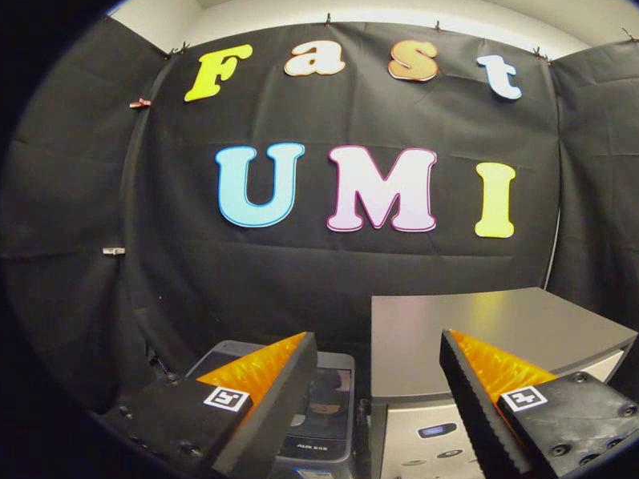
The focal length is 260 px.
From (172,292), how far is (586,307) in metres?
1.515

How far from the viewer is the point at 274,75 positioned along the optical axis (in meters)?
0.712

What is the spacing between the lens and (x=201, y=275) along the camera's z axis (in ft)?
2.675

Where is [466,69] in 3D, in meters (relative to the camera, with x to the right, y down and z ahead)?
(0.453, -0.679, 0.609)

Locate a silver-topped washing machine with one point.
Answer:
(495, 333)

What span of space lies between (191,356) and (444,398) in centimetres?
102.4

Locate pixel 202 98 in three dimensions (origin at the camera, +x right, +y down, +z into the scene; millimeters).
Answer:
(-463, -556, 751)

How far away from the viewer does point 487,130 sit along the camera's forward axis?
642 mm

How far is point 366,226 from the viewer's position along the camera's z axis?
28.80 inches

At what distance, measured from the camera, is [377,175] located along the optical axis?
27.97 inches

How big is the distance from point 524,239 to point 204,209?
1.055 meters

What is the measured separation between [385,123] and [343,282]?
1.819 feet

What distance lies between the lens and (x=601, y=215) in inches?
19.01

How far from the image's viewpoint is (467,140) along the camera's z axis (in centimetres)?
65.9

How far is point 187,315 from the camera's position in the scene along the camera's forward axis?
851mm

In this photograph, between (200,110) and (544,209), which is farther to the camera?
(200,110)
